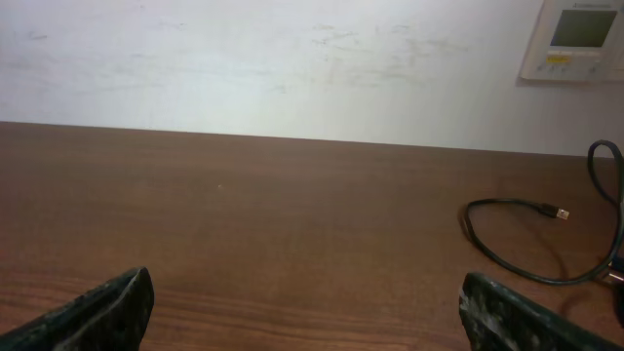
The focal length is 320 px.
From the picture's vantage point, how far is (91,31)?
568 millimetres

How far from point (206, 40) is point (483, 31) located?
1.545ft

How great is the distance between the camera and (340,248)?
14.32 inches

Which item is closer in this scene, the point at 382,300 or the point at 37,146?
the point at 382,300

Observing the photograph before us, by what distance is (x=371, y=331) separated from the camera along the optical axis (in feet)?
0.894

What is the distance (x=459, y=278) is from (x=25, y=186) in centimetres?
58.9

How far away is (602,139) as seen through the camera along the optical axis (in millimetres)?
584

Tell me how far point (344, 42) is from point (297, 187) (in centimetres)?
26.7

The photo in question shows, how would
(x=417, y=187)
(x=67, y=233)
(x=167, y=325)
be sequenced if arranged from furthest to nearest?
(x=417, y=187)
(x=67, y=233)
(x=167, y=325)

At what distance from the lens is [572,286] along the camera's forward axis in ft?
1.062

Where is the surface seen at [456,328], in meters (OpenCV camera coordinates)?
(0.130, 0.137, 0.278)

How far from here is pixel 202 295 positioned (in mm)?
299

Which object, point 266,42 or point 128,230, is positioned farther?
point 266,42

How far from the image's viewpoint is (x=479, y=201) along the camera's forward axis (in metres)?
0.452

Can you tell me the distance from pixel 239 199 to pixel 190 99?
282mm

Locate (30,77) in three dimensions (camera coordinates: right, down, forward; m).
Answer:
(-0.551, -0.191, 0.620)

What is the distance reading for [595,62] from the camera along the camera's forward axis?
516 mm
